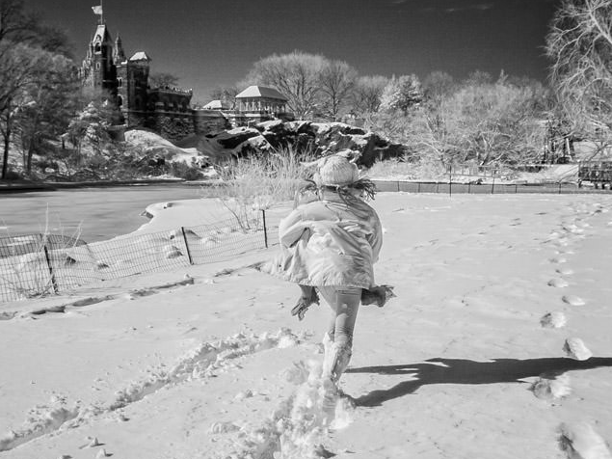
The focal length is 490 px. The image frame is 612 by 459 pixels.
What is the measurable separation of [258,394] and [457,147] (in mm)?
38544

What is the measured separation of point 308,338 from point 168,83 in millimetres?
71723

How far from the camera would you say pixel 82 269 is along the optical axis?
27.3 ft

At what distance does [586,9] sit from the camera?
1372cm

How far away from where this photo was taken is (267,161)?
18.1m

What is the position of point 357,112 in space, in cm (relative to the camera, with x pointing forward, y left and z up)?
(6022, -636, 1442)

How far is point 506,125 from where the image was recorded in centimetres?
3799

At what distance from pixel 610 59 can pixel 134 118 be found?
167ft

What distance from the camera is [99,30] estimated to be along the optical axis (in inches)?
2375

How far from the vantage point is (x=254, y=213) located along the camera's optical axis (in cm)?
1409

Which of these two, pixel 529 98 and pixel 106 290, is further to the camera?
pixel 529 98

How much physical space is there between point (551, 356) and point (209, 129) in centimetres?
5850

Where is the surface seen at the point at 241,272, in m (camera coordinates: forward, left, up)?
(7.25, 0.94, -0.63)

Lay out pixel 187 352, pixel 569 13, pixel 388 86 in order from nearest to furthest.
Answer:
pixel 187 352
pixel 569 13
pixel 388 86

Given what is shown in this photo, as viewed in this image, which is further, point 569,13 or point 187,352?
point 569,13

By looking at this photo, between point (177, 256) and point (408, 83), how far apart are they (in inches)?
2140

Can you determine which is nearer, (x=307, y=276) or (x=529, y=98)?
(x=307, y=276)

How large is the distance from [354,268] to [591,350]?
184 centimetres

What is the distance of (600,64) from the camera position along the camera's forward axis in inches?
546

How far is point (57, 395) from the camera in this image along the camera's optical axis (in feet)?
10.3

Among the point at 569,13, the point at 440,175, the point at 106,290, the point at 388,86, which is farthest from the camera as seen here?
the point at 388,86

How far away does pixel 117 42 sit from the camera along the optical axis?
6155 cm

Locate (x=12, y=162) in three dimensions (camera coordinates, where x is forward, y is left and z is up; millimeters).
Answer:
(37419, 21679, 4944)
